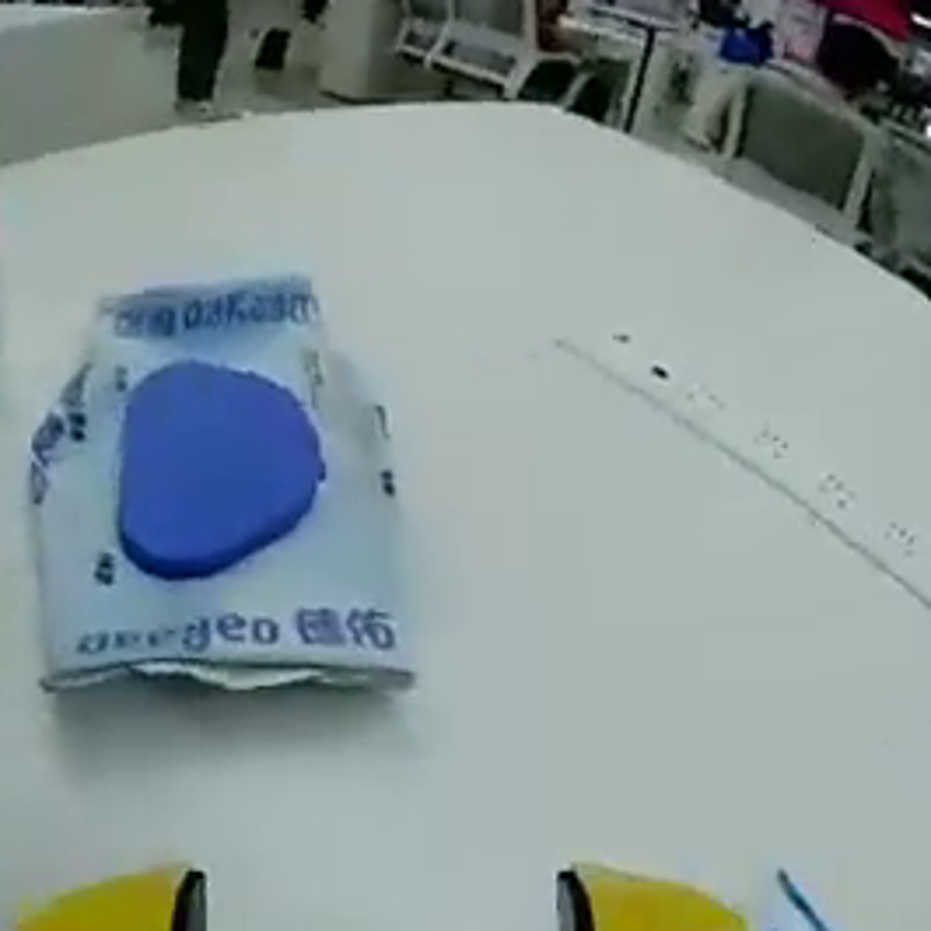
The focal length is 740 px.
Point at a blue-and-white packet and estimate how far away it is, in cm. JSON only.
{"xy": [309, 607], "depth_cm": 21.7}
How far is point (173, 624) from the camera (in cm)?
20.6
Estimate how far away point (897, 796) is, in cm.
20.7
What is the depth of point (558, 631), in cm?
24.3
